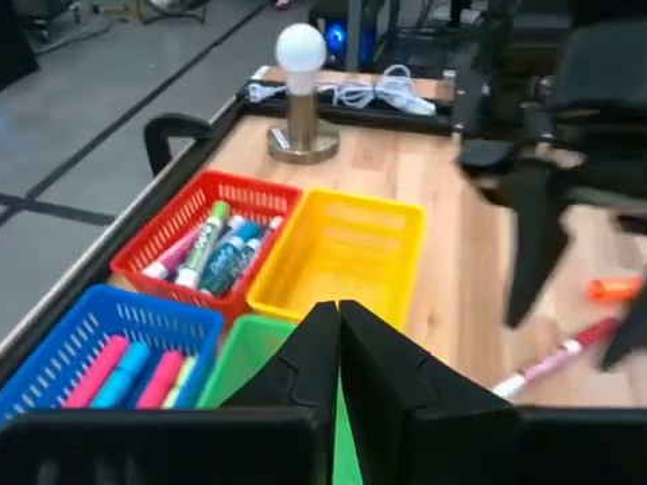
Prompt: What's the straight distance from the spot at [119, 299] over to the spot at [379, 451]?
a. 300 mm
b. 172 mm
Response: a. 300 mm

Prompt: The spot at [394, 128] closer than the spot at [119, 299]?
a. Yes
b. No
Response: b. No

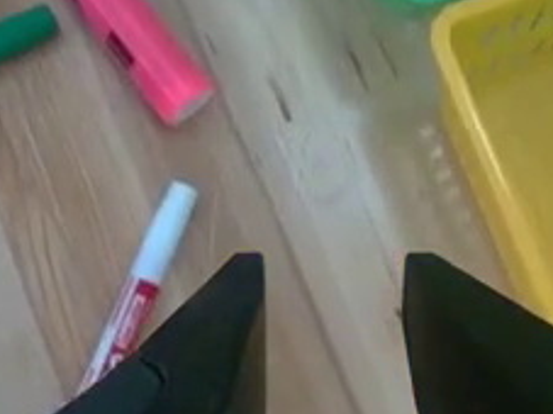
Prompt: What's the straight distance from the spot at [25, 198] over to the spot at [371, 23]?
a. 189 mm
b. 121 mm
c. 50 mm
d. 78 mm
Response: b. 121 mm

Prompt: The spot at [456, 303] closer than the spot at [25, 198]?
a. Yes
b. No
Response: a. Yes

